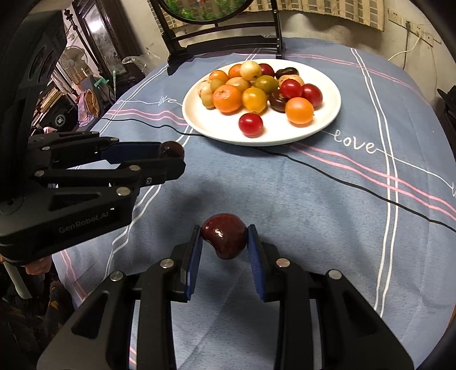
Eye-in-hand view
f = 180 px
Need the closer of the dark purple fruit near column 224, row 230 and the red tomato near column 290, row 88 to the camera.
The dark purple fruit.
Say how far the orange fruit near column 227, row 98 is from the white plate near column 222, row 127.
~0.046m.
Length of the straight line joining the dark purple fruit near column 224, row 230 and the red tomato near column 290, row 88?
~0.205m.
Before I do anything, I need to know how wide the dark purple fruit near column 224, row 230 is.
~0.031m.
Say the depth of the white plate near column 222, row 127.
~0.247m.
